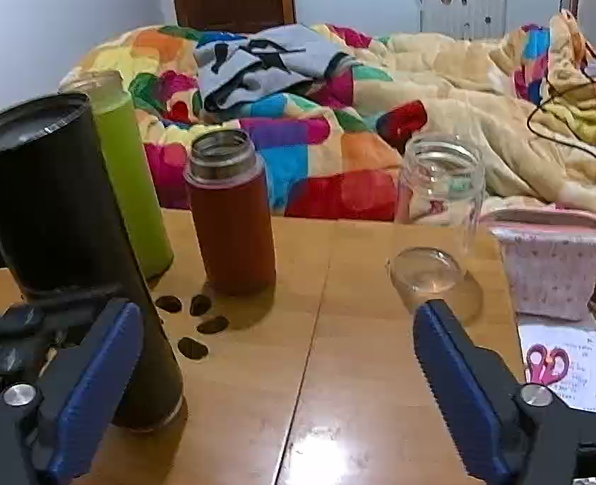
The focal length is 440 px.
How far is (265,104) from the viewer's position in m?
0.782

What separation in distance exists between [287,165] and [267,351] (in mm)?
365

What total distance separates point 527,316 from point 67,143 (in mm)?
583

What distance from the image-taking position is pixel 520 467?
0.211ft

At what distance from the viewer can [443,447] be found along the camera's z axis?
250 millimetres

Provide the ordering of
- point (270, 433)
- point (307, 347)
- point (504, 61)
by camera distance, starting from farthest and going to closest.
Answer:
point (504, 61) > point (307, 347) > point (270, 433)

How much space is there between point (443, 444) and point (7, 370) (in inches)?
9.82

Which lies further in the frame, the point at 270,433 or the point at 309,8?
the point at 309,8

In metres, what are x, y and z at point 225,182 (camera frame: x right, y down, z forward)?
(-0.051, -0.042, 0.302)

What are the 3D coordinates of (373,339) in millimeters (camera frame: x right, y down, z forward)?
(58, 74, 324)

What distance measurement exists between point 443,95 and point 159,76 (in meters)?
0.717

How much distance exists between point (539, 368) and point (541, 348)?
1.29 inches

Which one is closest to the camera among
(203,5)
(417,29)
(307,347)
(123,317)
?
(123,317)

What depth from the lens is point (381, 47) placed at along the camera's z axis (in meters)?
1.142

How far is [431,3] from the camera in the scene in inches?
59.82

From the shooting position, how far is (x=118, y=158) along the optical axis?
316 mm

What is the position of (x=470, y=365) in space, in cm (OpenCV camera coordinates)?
(3.8, 2.8, 8.9)

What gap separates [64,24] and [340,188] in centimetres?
186.8

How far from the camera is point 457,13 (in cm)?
151.2

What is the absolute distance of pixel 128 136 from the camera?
0.317 metres

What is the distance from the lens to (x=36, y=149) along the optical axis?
137 millimetres

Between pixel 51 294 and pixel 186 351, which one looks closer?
pixel 51 294

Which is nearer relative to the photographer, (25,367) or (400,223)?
(25,367)
